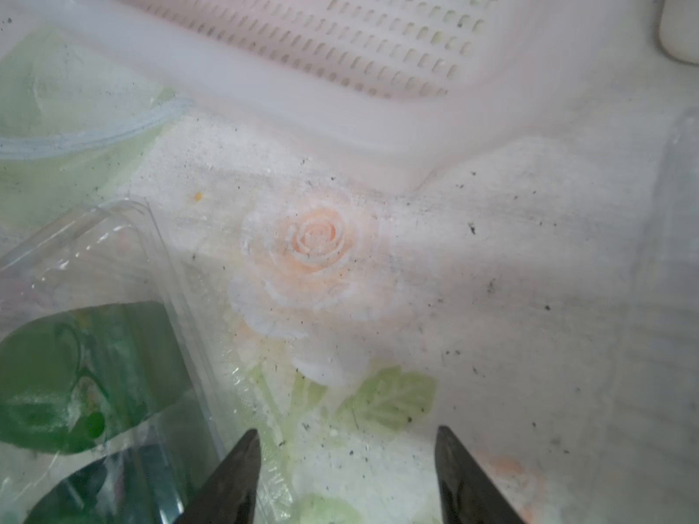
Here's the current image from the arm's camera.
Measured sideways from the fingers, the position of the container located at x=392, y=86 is 3cm to the right.
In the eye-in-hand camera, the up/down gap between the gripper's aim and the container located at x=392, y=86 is 10cm up.
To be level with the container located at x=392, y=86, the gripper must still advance 15cm.
